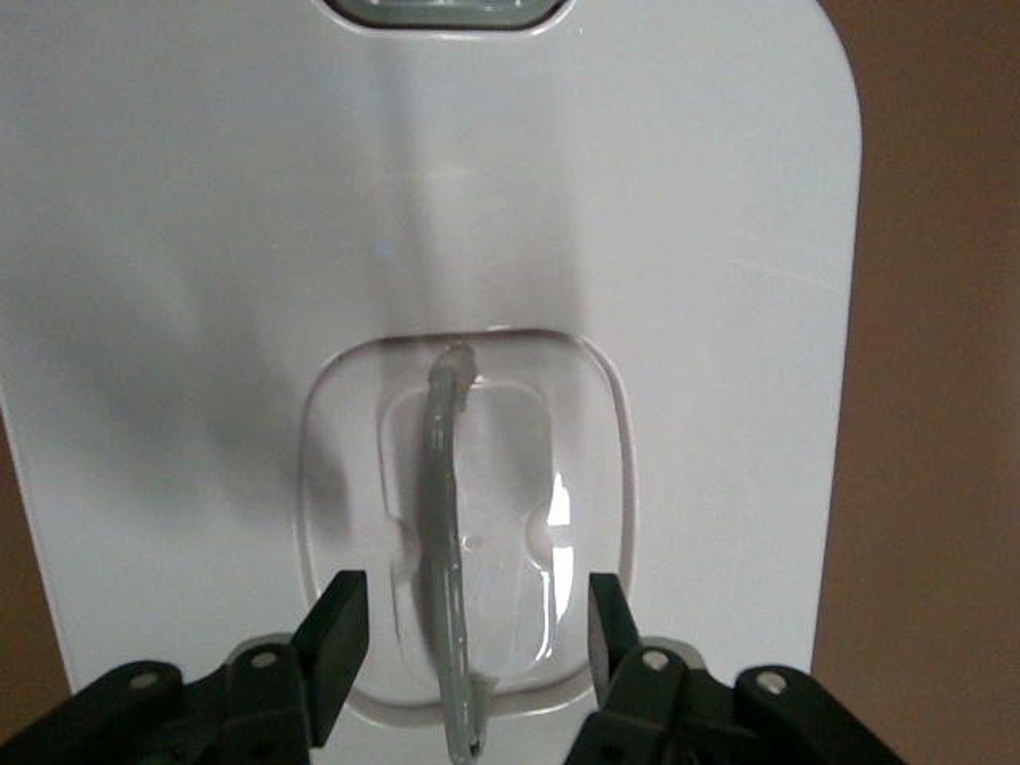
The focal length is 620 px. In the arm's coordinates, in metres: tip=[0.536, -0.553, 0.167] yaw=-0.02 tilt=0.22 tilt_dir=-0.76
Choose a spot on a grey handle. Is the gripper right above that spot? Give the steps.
Grey handle: pixel (443, 542)
Spot straight below the gripper: (469, 583)
Gap right in the picture ~ -0.006 m
Gap up in the picture ~ 0.016 m
Picture right, in the arm's axes = (cos(yaw), sin(yaw)) = (cos(-0.02), sin(-0.02)) = (1.000, -0.020)
Picture up, in the arm's axes = (-sin(yaw), cos(yaw)) = (0.020, 1.000)
Move = gap right * picture right + gap up * picture up = -0.006 * (1.000, -0.020) + 0.016 * (0.020, 1.000) = (-0.006, 0.016) m
New position = tip + move = (0.536, -0.553) + (-0.006, 0.016) = (0.530, -0.537) m
Distance to move = sqrt((-0.006)**2 + 0.016**2) = 0.017 m
Lined up (within 0.02 m)? 0.017 < 0.02, so yes
